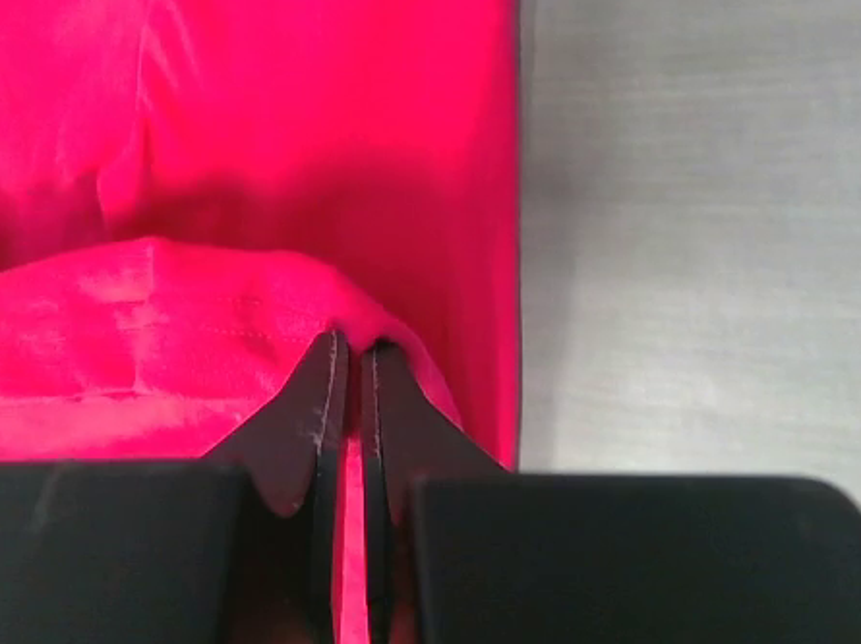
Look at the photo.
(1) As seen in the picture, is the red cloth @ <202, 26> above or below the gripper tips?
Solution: The red cloth @ <202, 26> appears above the gripper tips in the picture.
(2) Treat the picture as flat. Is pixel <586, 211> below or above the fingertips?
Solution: Pixel <586, 211> appears above the fingertips in the picture.
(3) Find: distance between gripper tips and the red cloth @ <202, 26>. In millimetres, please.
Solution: It's 92 millimetres.
